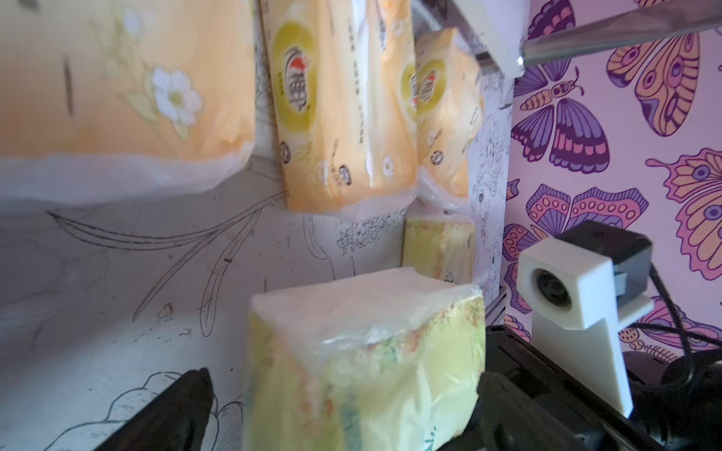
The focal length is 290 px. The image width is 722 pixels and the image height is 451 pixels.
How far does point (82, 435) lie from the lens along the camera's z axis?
103mm

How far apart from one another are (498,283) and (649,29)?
0.45 meters

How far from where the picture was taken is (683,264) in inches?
19.50

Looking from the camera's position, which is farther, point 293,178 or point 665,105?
point 665,105

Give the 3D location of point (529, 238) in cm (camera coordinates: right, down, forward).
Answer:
(35.5, 2.5, 62.3)

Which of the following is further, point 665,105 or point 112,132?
point 665,105

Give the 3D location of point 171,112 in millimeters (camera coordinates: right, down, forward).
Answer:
(-58, -32, 84)

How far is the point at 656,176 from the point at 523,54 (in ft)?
1.26

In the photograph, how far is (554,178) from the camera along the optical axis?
23.17 inches

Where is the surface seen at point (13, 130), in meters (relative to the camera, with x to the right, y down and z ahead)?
(-0.079, -0.020, 0.061)

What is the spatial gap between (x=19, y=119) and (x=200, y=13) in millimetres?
54

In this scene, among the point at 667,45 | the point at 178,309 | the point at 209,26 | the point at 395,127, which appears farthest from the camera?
the point at 667,45

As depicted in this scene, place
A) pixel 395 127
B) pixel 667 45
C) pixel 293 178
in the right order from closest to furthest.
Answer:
pixel 293 178 < pixel 395 127 < pixel 667 45

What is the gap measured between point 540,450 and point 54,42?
14.8 cm

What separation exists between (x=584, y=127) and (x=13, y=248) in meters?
0.73

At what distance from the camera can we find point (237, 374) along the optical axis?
6.00 inches

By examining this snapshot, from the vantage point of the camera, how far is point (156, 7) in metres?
0.08

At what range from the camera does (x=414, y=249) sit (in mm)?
271

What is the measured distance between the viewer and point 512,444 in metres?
0.08

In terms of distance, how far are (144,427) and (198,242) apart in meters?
0.08

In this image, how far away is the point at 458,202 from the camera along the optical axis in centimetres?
28.1

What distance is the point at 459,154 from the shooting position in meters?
0.26
